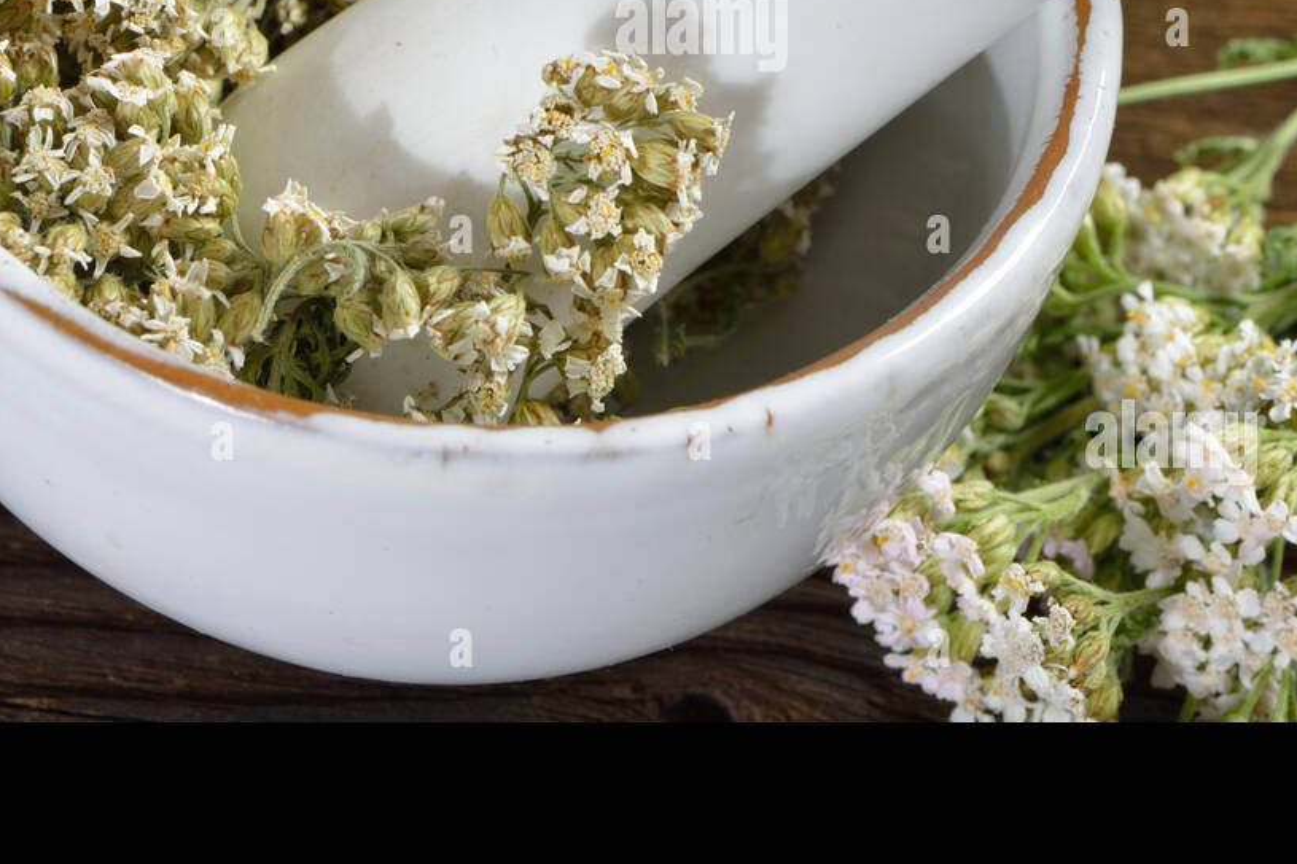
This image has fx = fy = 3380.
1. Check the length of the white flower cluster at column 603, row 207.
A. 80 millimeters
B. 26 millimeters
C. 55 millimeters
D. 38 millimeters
B
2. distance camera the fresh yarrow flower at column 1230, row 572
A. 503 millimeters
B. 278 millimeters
B
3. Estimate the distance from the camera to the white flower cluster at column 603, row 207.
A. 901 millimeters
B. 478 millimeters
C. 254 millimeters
C
